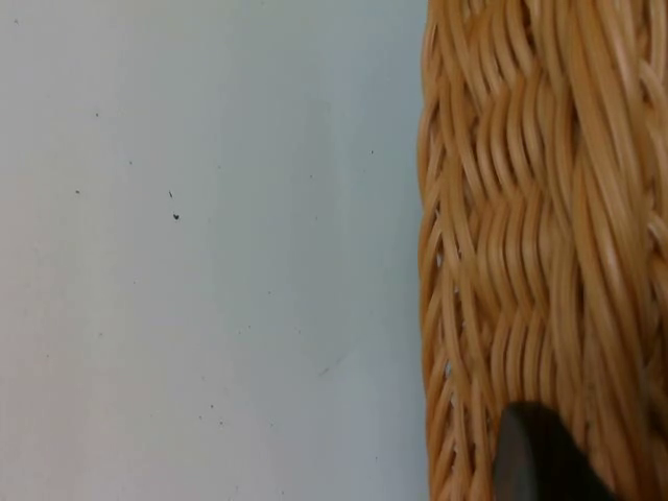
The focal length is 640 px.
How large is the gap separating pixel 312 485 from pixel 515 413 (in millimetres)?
229

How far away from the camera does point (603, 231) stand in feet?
0.32

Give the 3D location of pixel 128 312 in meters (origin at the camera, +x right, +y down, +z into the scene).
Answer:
(-0.088, 0.021, 0.271)

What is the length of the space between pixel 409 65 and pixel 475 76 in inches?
12.20

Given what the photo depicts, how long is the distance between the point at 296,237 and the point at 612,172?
25.0 centimetres

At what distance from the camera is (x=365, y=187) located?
38.5 cm

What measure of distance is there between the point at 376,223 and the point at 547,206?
268 mm

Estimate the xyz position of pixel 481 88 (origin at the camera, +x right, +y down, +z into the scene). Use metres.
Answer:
(0.030, -0.037, 0.135)

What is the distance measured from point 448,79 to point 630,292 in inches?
2.77

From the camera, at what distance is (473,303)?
135 mm

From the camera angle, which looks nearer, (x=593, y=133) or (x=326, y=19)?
(x=593, y=133)

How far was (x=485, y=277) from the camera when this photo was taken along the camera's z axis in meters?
0.13

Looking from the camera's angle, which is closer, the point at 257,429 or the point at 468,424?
the point at 468,424

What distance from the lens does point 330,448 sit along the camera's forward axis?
33.0 cm

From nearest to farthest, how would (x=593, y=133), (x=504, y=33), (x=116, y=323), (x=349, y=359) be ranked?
(x=593, y=133)
(x=504, y=33)
(x=116, y=323)
(x=349, y=359)

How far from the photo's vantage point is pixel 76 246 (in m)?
0.26

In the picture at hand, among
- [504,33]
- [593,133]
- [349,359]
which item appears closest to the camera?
[593,133]

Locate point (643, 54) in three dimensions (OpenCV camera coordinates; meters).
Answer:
(0.048, -0.033, 0.102)

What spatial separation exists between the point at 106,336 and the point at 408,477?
0.19 meters

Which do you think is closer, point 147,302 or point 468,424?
point 468,424

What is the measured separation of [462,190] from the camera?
0.464 feet

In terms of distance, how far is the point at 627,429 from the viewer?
3.76 inches

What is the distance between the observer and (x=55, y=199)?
25.8cm
